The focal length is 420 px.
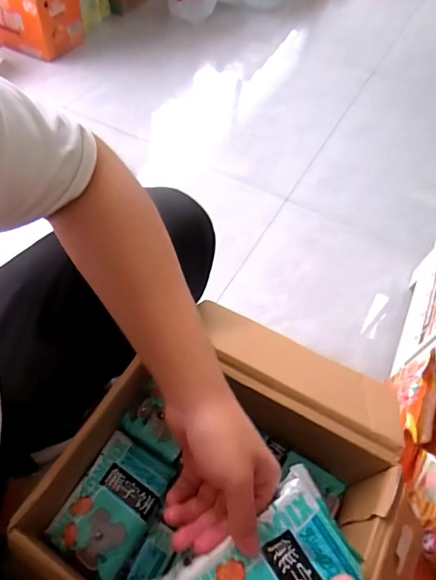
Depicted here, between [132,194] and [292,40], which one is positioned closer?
[132,194]

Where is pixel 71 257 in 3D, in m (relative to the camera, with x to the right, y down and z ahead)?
(-0.147, -0.033, 0.399)

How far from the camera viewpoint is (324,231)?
108.6 cm

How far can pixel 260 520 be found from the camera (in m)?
0.352

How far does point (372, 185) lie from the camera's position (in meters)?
1.194

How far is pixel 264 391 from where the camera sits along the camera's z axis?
0.463 meters

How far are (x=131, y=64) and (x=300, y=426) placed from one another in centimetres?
204.5

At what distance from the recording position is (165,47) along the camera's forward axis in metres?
1.875

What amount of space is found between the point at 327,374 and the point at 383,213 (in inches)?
30.38

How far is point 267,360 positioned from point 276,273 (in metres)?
0.537

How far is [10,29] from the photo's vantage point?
1316 millimetres

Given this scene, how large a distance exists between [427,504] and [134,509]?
315 millimetres

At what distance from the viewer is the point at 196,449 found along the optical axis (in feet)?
1.128

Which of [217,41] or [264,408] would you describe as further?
[217,41]

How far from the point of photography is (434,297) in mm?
845

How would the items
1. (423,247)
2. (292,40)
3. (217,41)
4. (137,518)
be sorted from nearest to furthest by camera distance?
1. (137,518)
2. (423,247)
3. (292,40)
4. (217,41)

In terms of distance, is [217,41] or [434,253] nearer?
[434,253]

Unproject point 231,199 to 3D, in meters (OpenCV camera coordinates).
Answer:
(0.029, -0.251, 1.149)

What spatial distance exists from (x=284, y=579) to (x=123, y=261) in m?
0.283

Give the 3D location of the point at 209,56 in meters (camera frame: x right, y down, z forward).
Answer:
(-0.052, -1.129, 1.973)

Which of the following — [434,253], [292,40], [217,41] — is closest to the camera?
[434,253]

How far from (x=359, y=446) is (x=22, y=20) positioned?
1.557 meters

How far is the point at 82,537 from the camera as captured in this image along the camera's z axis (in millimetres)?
448
